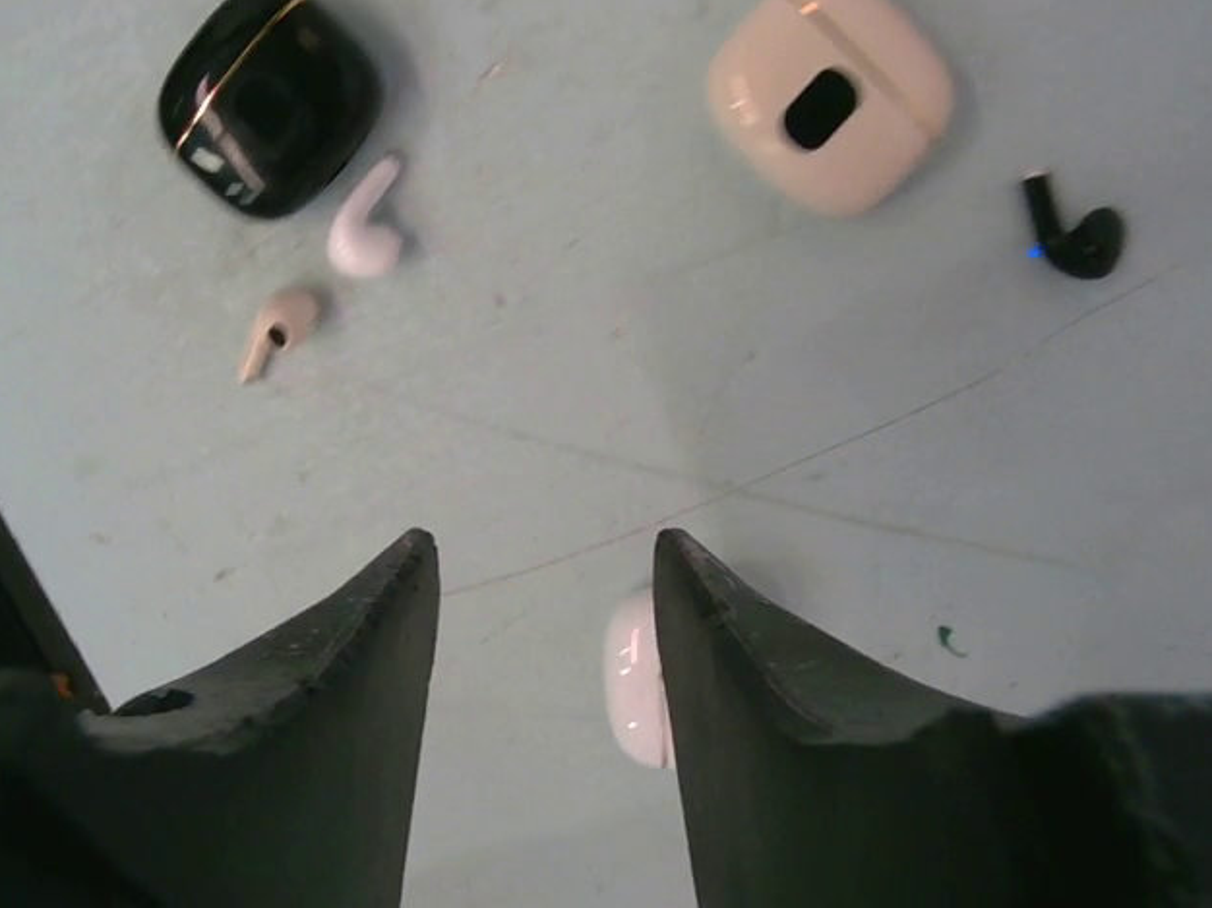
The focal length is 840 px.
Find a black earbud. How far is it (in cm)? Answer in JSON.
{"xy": [1083, 250], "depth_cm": 20.6}
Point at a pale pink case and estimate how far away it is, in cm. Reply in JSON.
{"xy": [831, 86], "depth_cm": 18.6}
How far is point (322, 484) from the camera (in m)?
0.243
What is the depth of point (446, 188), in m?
0.220
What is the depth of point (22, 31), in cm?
21.7
